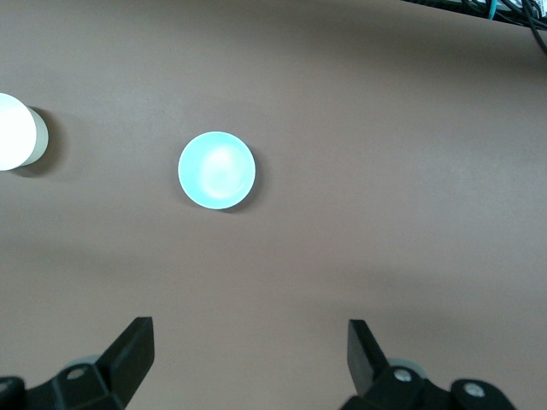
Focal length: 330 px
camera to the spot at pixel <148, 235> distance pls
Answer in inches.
Approx. 22.2 inches

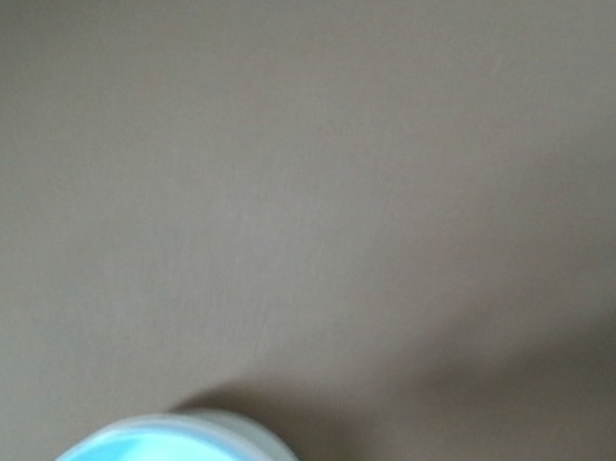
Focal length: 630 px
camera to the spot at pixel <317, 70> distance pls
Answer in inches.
Approx. 10.7 inches

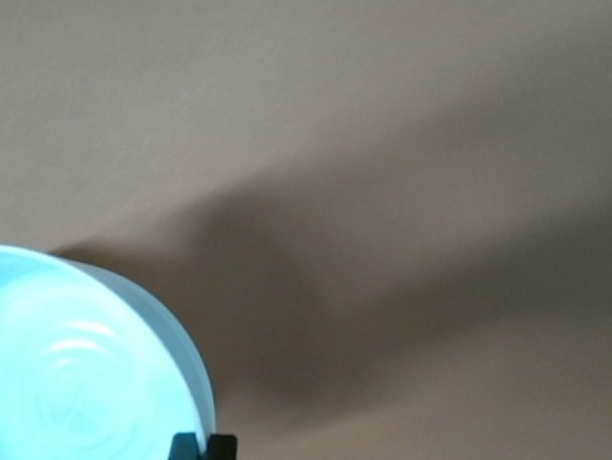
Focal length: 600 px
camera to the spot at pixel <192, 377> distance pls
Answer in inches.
Approx. 6.5 inches

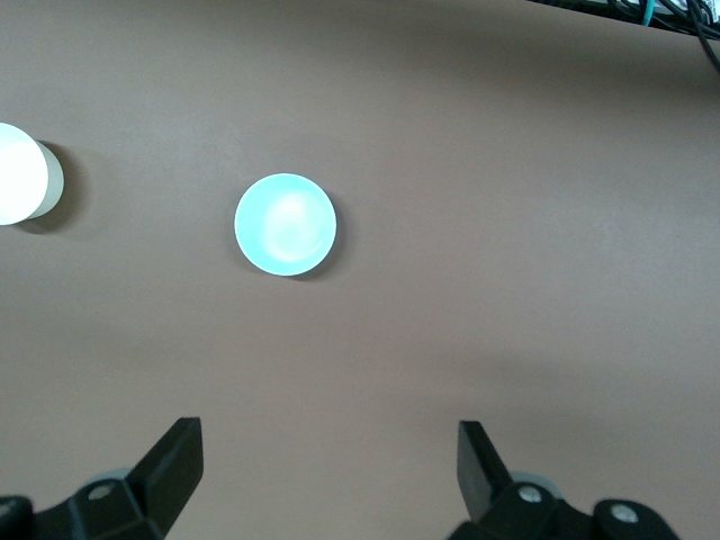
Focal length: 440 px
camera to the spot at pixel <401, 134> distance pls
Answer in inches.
Approx. 21.5 inches

